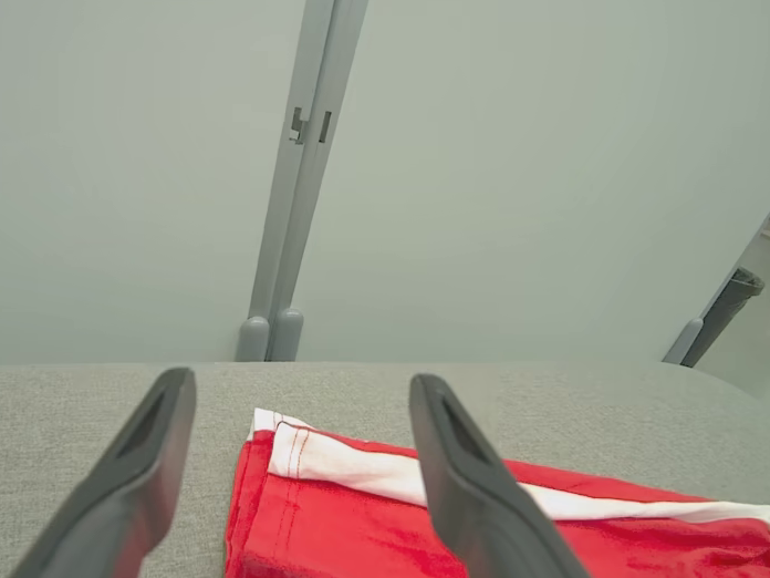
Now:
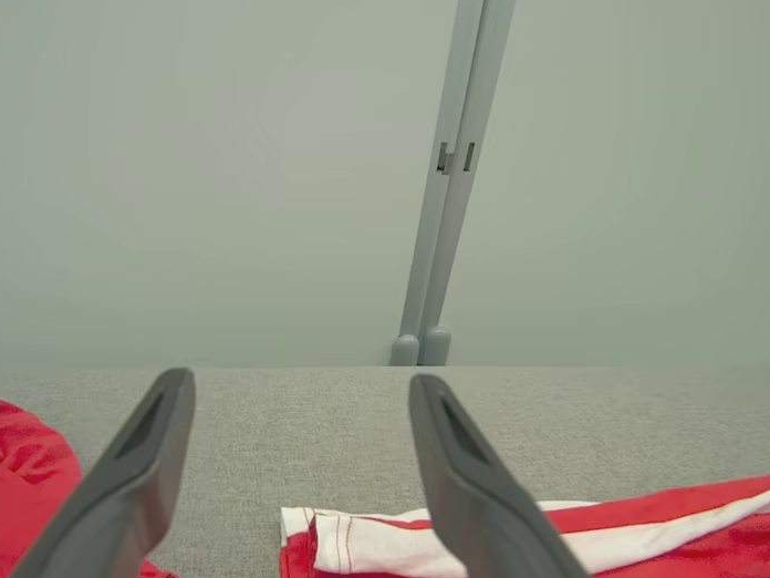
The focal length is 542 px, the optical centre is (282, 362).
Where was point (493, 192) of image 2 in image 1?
[349, 168]
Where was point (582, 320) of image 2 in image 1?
[431, 306]
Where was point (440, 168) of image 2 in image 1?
[294, 137]
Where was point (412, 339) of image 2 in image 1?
[261, 321]
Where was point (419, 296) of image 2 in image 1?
[270, 276]
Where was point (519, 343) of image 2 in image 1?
[371, 328]
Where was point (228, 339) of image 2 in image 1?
[47, 317]
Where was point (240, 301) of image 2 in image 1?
[60, 274]
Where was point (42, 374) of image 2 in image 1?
out of view
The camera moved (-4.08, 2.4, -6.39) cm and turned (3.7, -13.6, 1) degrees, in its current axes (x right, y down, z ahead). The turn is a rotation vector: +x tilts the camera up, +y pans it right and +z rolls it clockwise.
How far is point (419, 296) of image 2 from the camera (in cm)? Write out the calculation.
In image 1: (270, 276)
Lens distortion: small
With the camera's turn undone = (270, 276) rotated by (-3.7, 13.6, -1) degrees = (399, 309)
Disparity in x = 399 − 419 = -20 px
Pixels from centre = 399 − 282 = 117 px
Depth = (focal length × move right − pixels from centre × move ahead) / disparity = (542 × (-4.08) − 117 × (-6.39)) / (-20) = (-2211.36 − (-747.63)) / (-20) = -1463.73 / (-20) = 73.2 cm
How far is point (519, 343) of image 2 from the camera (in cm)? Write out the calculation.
In image 1: (371, 328)
Lens distortion: small
With the camera's turn undone = (371, 328) rotated by (-3.7, 13.6, -1) degrees = (511, 359)
Disparity in y = 359 − 343 = 16 px
Pixels from centre = 359 − 362 = -3 px
Depth = (focal length × move down − pixels from centre × move ahead) / disparity = (542 × 2.4 − (-3) × (-6.39)) / 16 = (1300.8 − 19.17) / 16 = 1281.63 / 16 = 80.1 cm
